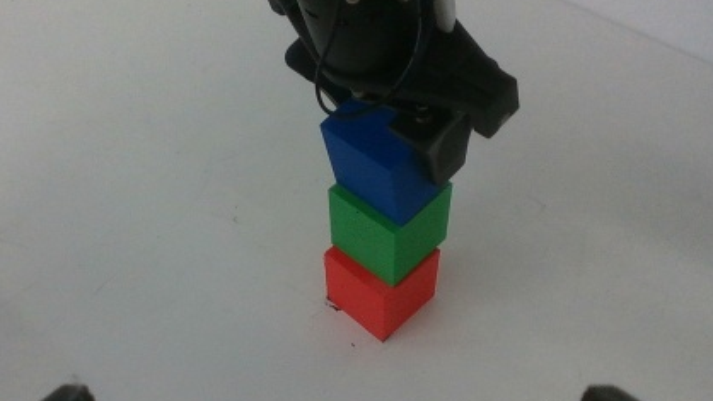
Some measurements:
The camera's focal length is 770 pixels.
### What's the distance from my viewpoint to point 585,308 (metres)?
0.502

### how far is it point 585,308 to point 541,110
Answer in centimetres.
18.6

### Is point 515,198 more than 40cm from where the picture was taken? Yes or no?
yes

